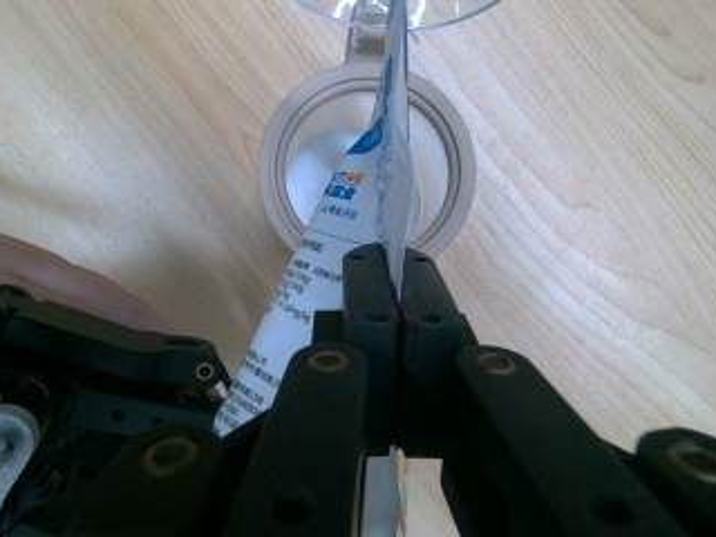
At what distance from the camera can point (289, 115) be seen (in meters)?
0.171

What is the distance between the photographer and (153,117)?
0.847ft

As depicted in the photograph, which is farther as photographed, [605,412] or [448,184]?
[605,412]

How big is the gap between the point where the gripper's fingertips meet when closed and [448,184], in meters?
0.081

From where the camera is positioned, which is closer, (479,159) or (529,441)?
(529,441)

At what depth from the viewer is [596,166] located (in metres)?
0.277

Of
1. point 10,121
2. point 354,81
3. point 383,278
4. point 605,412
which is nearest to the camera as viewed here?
point 383,278

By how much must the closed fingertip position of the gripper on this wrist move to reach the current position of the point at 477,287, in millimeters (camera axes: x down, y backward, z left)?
(4, -160, -61)

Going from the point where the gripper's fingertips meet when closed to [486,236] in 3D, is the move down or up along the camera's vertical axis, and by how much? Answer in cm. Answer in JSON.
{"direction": "up", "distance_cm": 2.5}

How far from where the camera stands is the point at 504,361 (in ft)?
0.247

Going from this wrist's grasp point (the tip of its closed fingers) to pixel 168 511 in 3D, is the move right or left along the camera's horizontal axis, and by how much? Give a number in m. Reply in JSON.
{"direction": "left", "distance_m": 0.024}

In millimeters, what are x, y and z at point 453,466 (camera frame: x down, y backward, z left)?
(31, -77, -15)

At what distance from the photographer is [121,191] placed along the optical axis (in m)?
0.258

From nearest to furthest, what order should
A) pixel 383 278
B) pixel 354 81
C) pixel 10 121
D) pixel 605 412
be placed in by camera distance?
1. pixel 383 278
2. pixel 354 81
3. pixel 10 121
4. pixel 605 412

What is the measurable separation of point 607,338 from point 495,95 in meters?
0.151

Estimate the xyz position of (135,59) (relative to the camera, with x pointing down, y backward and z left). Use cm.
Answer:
(-11.3, -25.7, 12.0)

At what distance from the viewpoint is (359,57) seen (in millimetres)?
174

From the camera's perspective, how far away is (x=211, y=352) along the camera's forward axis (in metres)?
0.127

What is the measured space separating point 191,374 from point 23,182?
0.670ft

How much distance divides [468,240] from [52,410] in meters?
0.213

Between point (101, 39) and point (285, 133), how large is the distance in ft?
0.518

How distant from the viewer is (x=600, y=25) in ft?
0.902

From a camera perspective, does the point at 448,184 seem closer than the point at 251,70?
Yes

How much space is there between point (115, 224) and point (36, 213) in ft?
0.138

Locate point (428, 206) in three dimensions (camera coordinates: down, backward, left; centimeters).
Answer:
(-2.3, -18.3, -2.6)

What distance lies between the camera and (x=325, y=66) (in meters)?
0.265
